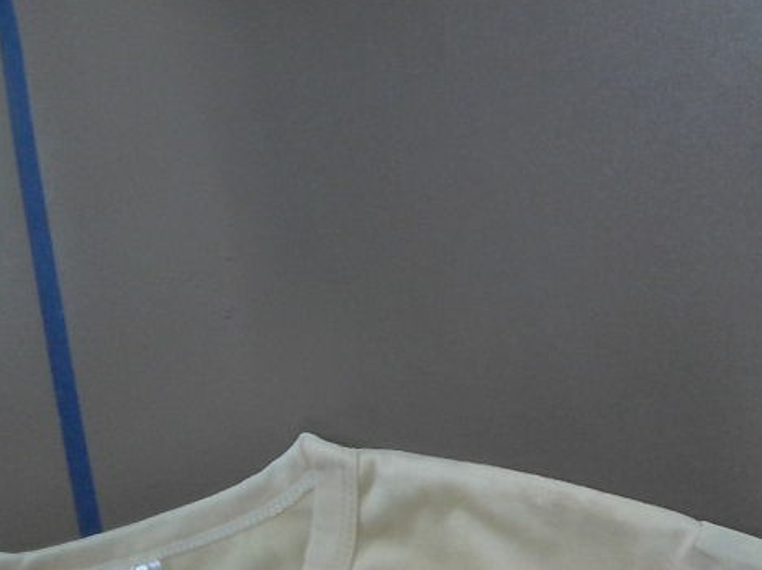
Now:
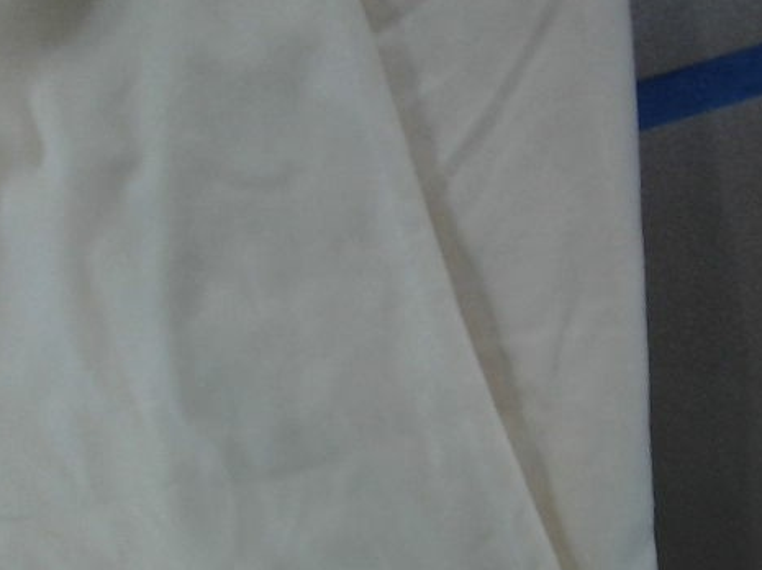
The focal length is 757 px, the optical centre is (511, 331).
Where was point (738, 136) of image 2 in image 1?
out of view
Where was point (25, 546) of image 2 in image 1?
out of view
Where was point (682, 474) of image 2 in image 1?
out of view
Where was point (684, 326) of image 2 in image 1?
out of view
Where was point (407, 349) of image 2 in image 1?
out of view
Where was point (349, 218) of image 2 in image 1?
out of view
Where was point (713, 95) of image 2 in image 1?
out of view
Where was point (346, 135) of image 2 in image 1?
out of view
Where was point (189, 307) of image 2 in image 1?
out of view
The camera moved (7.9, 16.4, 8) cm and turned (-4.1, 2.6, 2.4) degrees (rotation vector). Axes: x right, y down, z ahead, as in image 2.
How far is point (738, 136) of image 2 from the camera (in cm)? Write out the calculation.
In image 1: out of view, so can't triangulate
Depth ≈ 15.5 cm
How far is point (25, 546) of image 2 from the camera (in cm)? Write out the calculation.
In image 1: out of view, so can't triangulate
Depth ≈ 18.7 cm
